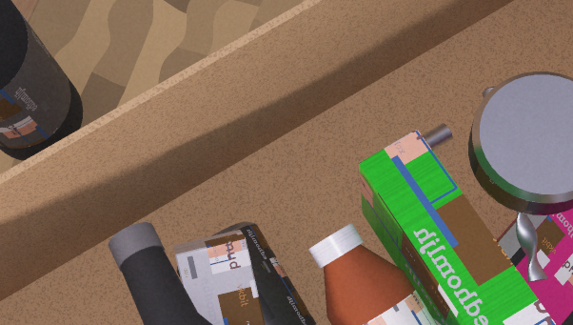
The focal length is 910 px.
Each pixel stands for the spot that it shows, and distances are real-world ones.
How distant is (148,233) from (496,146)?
216mm

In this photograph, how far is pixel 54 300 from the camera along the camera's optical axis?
0.67m

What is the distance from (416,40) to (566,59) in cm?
13.1

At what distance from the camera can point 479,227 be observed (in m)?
0.52

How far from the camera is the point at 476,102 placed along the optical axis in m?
0.71

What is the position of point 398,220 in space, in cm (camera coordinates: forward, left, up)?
(52.3, -6.4, -3.3)

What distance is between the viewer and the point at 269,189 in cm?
69.2

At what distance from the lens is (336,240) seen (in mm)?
520

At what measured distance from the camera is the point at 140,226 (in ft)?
1.80

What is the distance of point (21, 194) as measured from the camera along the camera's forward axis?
19.82 inches

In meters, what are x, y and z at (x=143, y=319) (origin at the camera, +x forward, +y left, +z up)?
(0.531, 0.084, -0.092)

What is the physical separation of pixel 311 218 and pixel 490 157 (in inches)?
7.09

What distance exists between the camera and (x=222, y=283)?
549 mm

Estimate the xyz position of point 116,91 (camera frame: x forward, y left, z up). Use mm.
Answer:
(716, 135, 56)

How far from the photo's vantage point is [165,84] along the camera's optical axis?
19.09 inches
